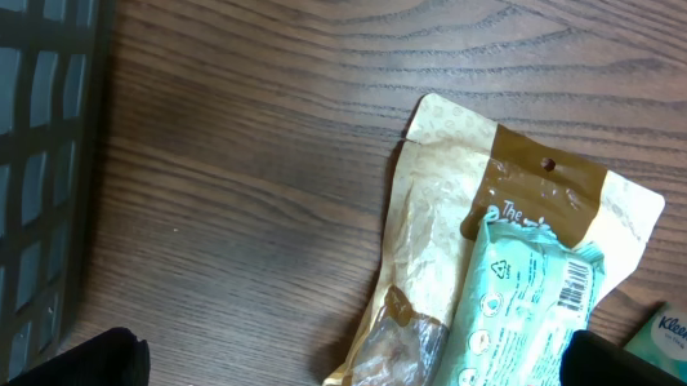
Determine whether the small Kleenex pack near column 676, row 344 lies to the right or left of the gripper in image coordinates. Right
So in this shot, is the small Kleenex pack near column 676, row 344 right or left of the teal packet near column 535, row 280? Right
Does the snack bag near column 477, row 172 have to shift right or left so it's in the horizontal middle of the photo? Left
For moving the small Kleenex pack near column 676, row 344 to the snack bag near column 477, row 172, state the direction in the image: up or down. Up
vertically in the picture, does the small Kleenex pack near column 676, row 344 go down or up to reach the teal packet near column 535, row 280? Up
